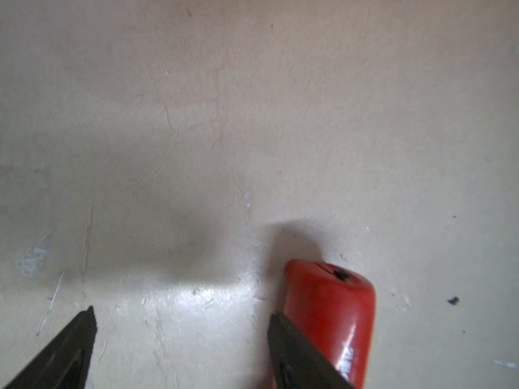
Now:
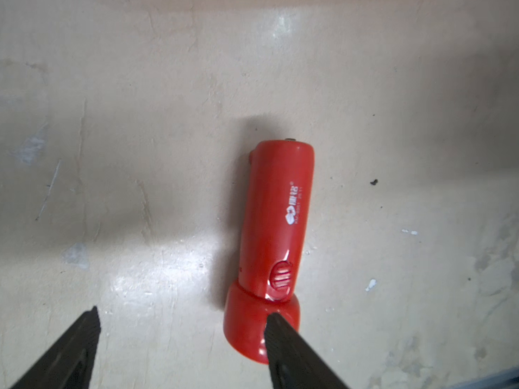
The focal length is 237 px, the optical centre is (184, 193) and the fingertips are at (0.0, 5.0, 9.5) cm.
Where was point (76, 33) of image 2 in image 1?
[83, 134]
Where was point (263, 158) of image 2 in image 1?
[303, 286]
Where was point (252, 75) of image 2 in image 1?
[291, 173]
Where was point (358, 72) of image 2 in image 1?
[434, 164]
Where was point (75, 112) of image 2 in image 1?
[80, 220]
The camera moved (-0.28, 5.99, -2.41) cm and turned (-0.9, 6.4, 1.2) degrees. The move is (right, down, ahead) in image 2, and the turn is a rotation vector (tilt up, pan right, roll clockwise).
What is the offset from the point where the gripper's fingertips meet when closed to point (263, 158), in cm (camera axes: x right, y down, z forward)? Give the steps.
Match in image 1: (303, 286)
Lens distortion: small
Without the rotation = (303, 286) rotated by (0.9, -6.4, -1.2) degrees = (273, 275)
Disparity in y = 275 − 158 = 117 px
Pixels from centre = 275 − 193 = 82 px
Depth = (focal length × move down − pixels from centre × move ahead) ÷ disparity = (237 × 5.99 − 82 × (-2.41)) ÷ 117 = (1419.63 − (-197.62)) ÷ 117 = 1617.25 ÷ 117 = 13.8 cm
Right of the camera = (x − centre x) × depth ÷ focal length = (263 − 184) × 13.8 ÷ 237 = 4.6 cm
Down from the camera = (y − centre y) × depth ÷ focal length = (158 − 193) × 13.8 ÷ 237 = -2.0 cm
Offset = (right, down, depth) − fingertips = (4.6, -2.0, 13.8) − (0.0, 5.0, 9.5) = (4.6, -7.0, 4.3) cm
Between the fingers? no
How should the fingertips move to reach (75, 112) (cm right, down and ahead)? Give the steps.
Match in image 1: (80, 220)
Lens distortion: small
Without the rotation = (80, 220) rotated by (0.9, -6.4, -1.2) degrees = (47, 220)
Disparity in y = 220 − 112 = 108 px
Pixels from centre = 220 − 193 = 27 px
Depth = (focal length × move down − pixels from centre × move ahead) ÷ disparity = (237 × 5.99 − 27 × (-2.41)) ÷ 108 = (1419.63 − (-65.07)) ÷ 108 = 1484.7 ÷ 108 = 13.7 cm
Right of the camera ≈ -6.4 cm
Down from the camera ≈ -4.4 cm
Offset = (right, down, depth) − fingertips = (-6.4, -4.4, 13.7) − (0.0, 5.0, 9.5) = (-6.4, -9.4, 4.2) cm
Between the fingers? no
